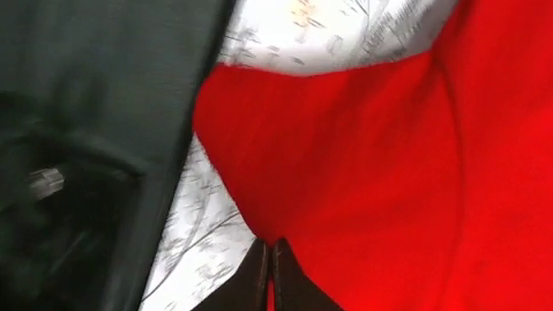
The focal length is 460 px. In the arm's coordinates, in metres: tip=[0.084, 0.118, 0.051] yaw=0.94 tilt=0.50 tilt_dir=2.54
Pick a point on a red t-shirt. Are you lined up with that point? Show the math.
Red t-shirt: at (457, 183)
Going straight down, the gripper lands at: (273, 207)
Offset right in the image ~ 0.074 m
Offset up in the image ~ 0.008 m
Image right, in the arm's axes = (cos(yaw), sin(yaw)) = (cos(0.94), sin(0.94)) = (0.590, 0.808)
Image up, in the arm's axes = (-sin(yaw), cos(yaw)) = (-0.808, 0.590)
Move = offset right * image right + offset up * image up = 0.074 * (0.590, 0.808) + 0.008 * (-0.808, 0.590) = (0.037, 0.065) m
Target = tip + move = (0.084, 0.118) + (0.037, 0.065) = (0.121, 0.183) m
Length of the move = sqrt(0.037**2 + 0.065**2) = 0.075 m
Lined up (within 0.02 m)? 0.075 >= 0.02, so no
